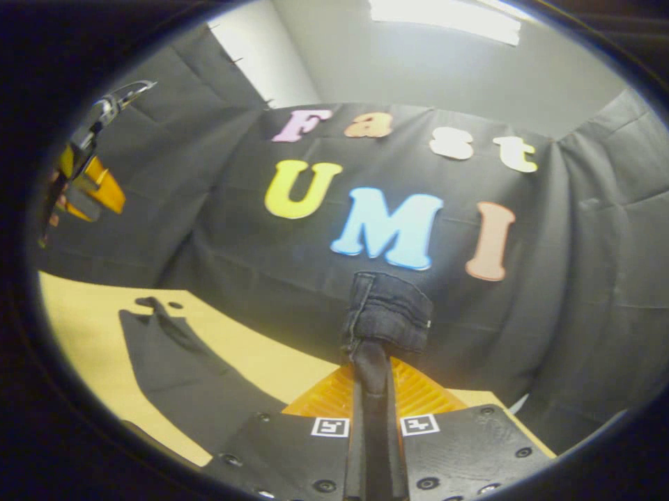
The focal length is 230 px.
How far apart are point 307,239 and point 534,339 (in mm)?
954

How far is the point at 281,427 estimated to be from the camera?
5.4 centimetres

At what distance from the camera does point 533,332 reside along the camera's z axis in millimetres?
494

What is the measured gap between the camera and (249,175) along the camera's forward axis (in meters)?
1.170

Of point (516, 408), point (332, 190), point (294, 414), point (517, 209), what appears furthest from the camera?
point (332, 190)

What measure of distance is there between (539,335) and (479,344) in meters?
0.231

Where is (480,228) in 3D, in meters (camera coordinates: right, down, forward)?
(0.512, -0.103, 0.695)

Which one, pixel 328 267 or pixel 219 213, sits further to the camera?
pixel 219 213

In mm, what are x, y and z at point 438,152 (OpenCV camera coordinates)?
(442, -512, 867)

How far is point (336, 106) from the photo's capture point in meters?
1.177

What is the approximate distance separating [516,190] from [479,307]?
0.562m

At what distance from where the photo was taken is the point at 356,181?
94.2cm

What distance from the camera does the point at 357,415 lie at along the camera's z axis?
0.216 ft

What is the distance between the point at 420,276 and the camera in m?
0.724

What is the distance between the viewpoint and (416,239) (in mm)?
771

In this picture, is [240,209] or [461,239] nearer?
[461,239]

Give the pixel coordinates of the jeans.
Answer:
(384, 316)

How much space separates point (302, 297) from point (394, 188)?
605mm
